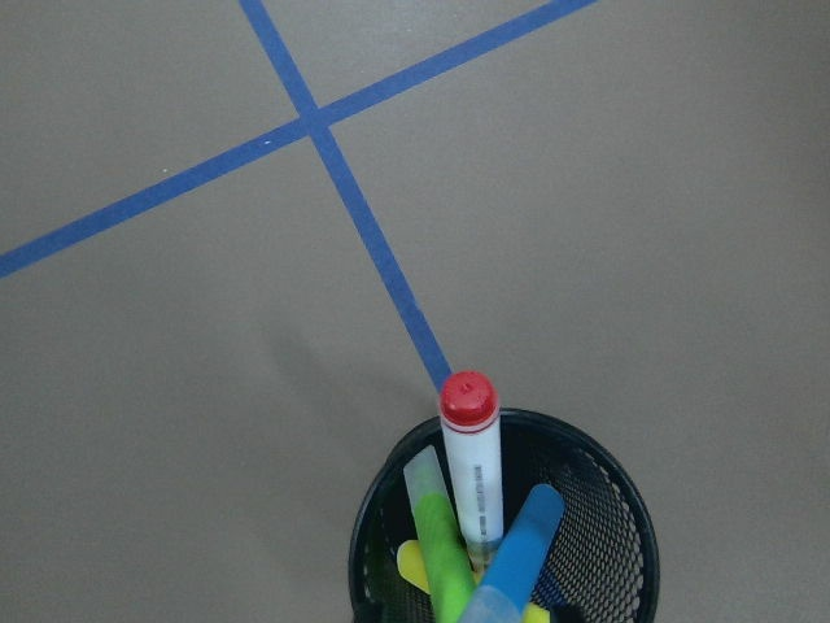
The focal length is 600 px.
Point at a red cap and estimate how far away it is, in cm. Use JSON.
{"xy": [468, 399], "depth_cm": 14.9}
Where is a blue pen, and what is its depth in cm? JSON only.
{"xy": [512, 560], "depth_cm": 19.0}
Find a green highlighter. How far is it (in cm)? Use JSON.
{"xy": [441, 547], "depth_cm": 20.2}
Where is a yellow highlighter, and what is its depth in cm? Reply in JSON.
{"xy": [413, 565], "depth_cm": 22.0}
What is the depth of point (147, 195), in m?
0.28
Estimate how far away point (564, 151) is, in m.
0.29
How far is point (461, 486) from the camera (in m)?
0.17
